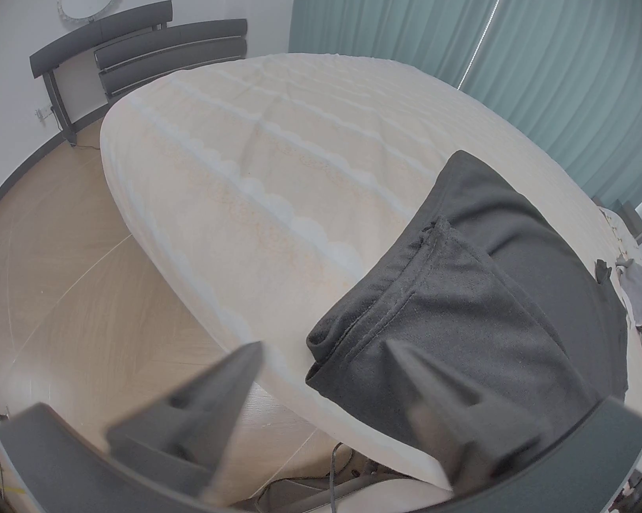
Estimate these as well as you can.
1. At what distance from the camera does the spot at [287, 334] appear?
Estimated at 10.4 centimetres.
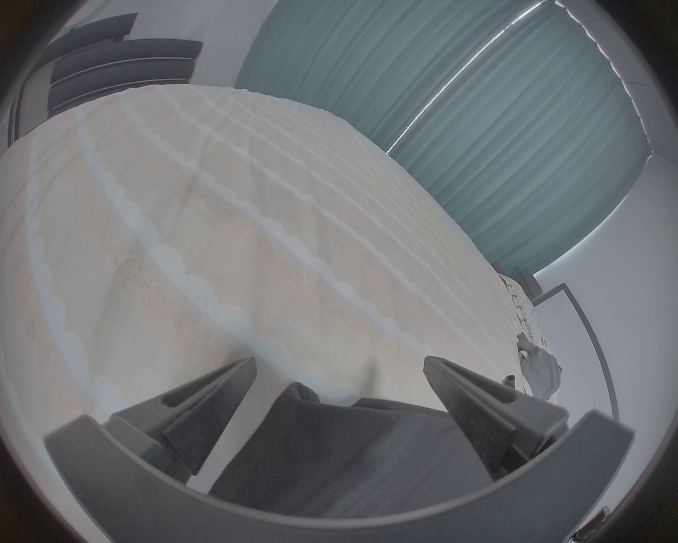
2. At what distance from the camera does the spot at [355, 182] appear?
Estimated at 33.4 centimetres.
